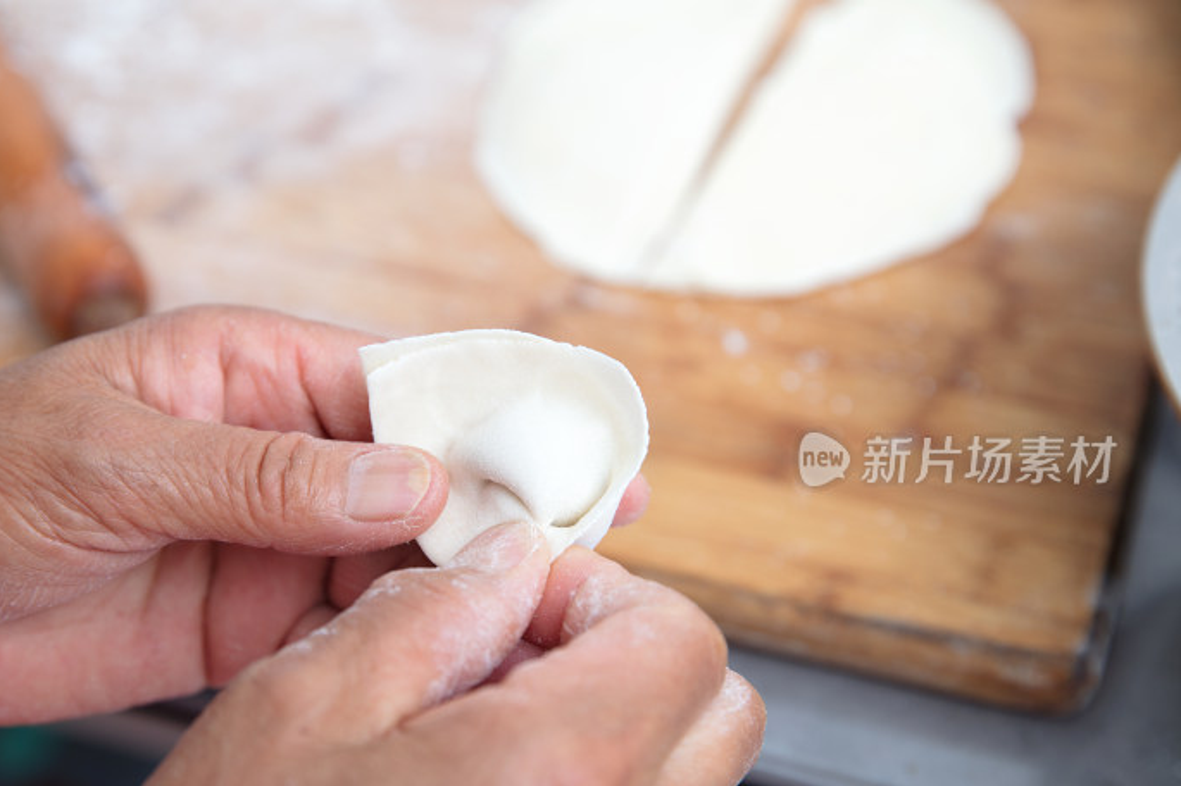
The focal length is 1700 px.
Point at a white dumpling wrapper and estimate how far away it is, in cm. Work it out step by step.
Pixel: (512, 430)
Edges: (364, 371), (633, 474)
Size in the image = √((633 - 364)² + (474 - 371)²) = 288 px
Physical size ≈ 5.8 cm
Depth = focal length · physical size / size in the image = 1700 · 5.8 / 288 = 34.2 cm
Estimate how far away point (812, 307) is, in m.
0.48
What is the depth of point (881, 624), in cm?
40.2
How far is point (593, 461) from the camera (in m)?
0.34
